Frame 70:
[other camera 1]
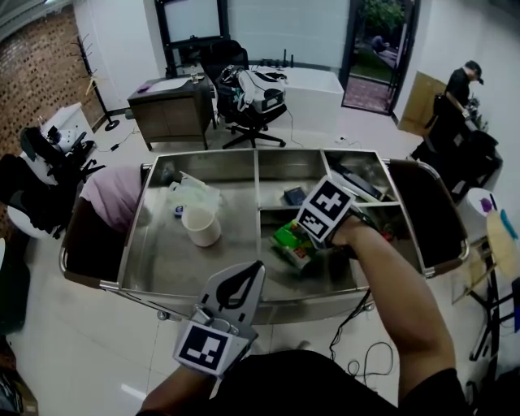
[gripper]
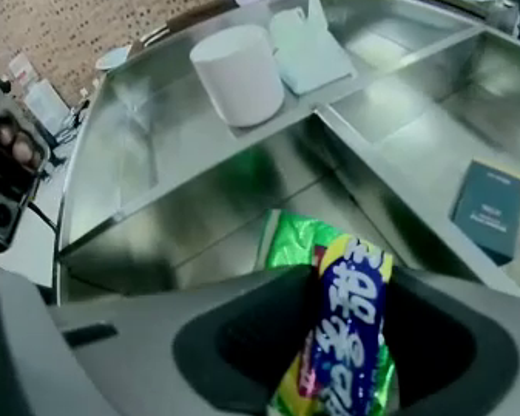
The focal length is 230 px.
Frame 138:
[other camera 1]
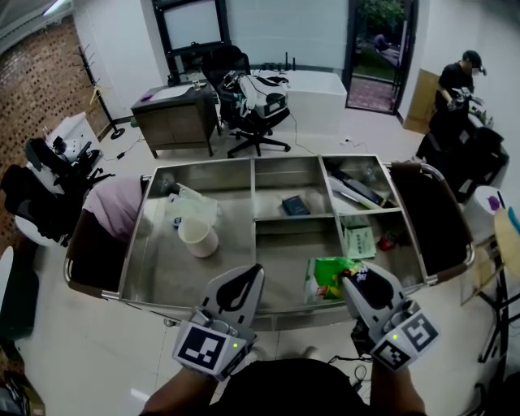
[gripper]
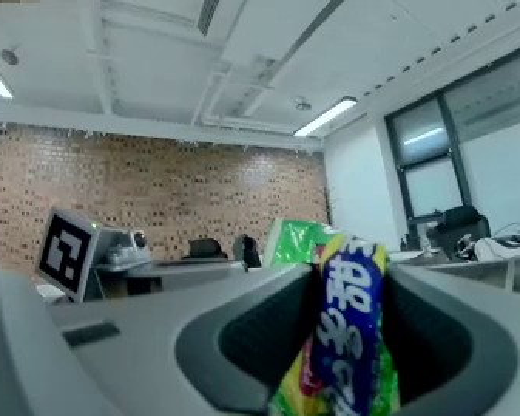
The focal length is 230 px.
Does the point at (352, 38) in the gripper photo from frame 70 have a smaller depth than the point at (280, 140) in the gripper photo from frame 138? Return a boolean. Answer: true
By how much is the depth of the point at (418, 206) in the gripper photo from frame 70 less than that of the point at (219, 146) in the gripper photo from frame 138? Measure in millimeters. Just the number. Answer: 3597
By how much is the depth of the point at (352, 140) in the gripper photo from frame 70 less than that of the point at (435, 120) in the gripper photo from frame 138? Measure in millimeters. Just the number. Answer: 2204
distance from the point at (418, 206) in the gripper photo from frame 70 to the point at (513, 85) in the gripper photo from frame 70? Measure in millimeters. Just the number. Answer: 234
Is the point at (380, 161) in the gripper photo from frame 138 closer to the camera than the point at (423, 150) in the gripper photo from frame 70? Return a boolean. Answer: false
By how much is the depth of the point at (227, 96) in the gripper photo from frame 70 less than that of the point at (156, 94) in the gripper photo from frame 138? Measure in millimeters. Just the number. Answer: 2695
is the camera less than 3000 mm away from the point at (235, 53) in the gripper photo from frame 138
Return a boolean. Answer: true
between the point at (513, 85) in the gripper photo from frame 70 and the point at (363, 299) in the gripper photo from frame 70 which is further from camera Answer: point at (513, 85) in the gripper photo from frame 70
